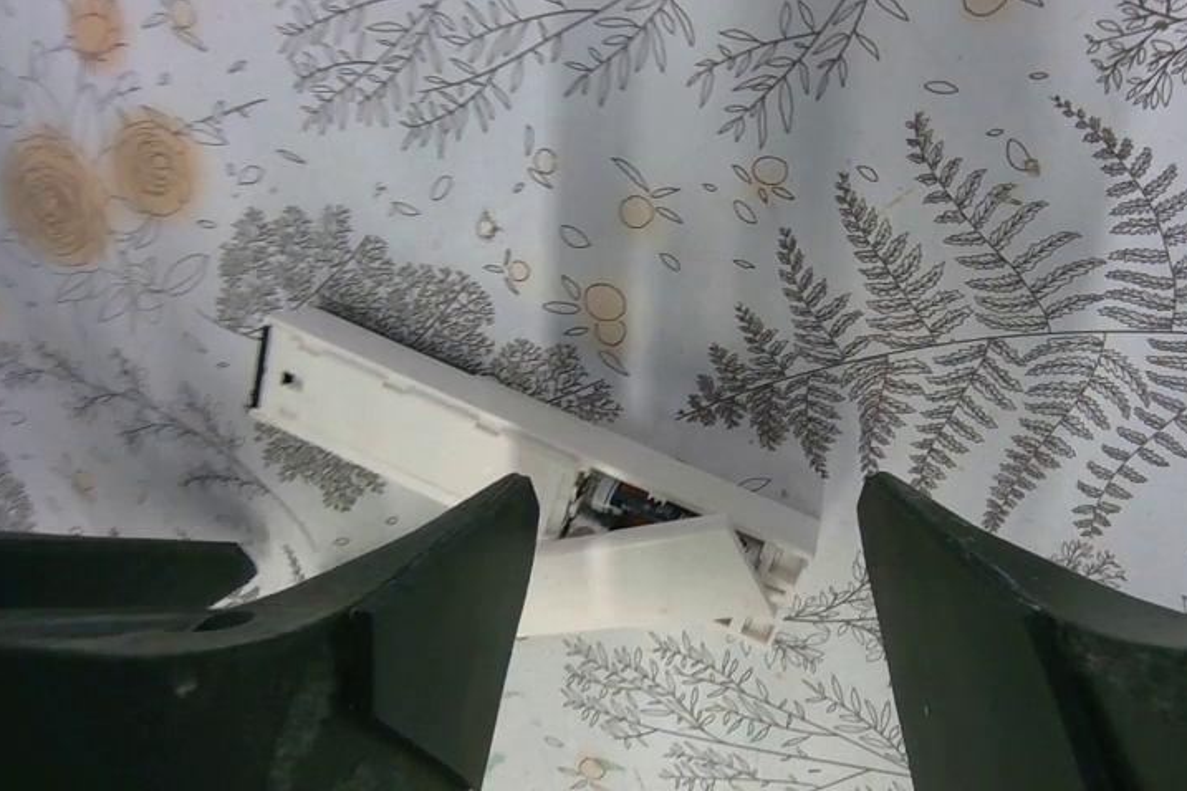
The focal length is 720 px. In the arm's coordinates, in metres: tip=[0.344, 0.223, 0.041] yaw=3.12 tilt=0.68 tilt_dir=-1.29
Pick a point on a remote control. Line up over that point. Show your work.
Remote control: pixel (406, 419)
Spot straight below the gripper: (732, 440)
Offset right in the image ~ -0.077 m
Offset up in the image ~ 0.007 m
Image right, in the arm's axes = (cos(yaw), sin(yaw)) = (cos(3.12), sin(3.12)) = (-1.000, 0.022)
Image up, in the arm's axes = (-sin(yaw), cos(yaw)) = (-0.022, -1.000)
Move = offset right * image right + offset up * image up = -0.077 * (-1.000, 0.022) + 0.007 * (-0.022, -1.000) = (0.077, -0.009) m
Goal = tip + move = (0.344, 0.223) + (0.077, -0.009) = (0.421, 0.214) m
Distance to move = sqrt(0.077**2 + (-0.009)**2) = 0.078 m
Lined up before moving (within 0.02 m)? 0.078 >= 0.02, so no
